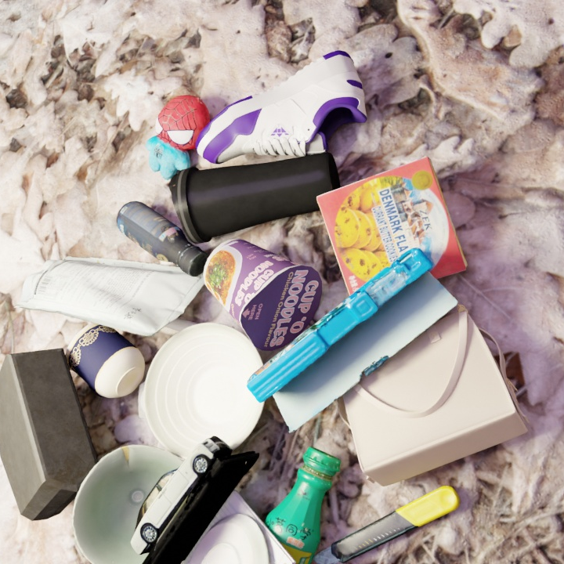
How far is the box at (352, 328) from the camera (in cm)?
82.1
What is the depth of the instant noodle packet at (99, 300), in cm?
103.9
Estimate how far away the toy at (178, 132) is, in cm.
108.3
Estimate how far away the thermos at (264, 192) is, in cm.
97.4
